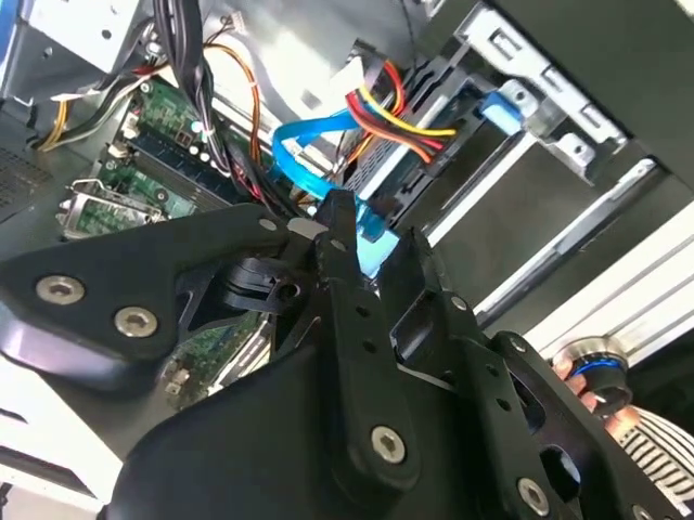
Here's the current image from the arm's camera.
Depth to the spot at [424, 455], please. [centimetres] 7.2
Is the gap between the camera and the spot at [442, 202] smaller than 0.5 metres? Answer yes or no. Yes
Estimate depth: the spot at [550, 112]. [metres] 0.181
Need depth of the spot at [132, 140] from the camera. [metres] 0.303
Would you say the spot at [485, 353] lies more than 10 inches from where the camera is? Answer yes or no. No
